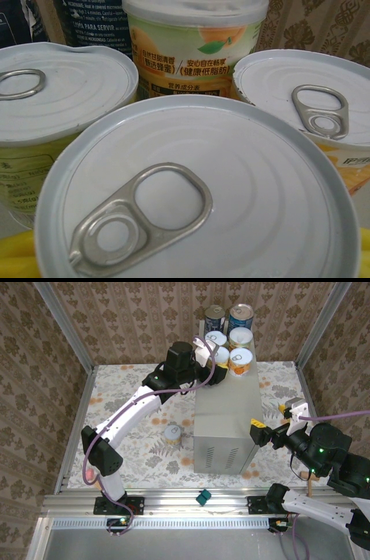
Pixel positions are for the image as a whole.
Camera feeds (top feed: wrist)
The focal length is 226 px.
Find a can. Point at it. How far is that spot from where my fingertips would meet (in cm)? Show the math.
Where the fingertips would meet: at (191, 221), depth ≈ 9.4 cm
Can: at (231, 173), depth ≈ 6.2 cm
Forward = object depth - fingertip depth = 6.2 - 9.4 = -3.2 cm
Right of the fingertips ≈ 1.1 cm
Down from the fingertips ≈ -2.5 cm
Total distance = sqrt(forward^2 + right^2 + down^2) = sqrt((-3.2)^2 + 1.1^2 + (-2.5)^2) = 4.2 cm
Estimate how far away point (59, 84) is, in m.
0.089
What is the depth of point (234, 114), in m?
0.080
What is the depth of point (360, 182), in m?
0.089
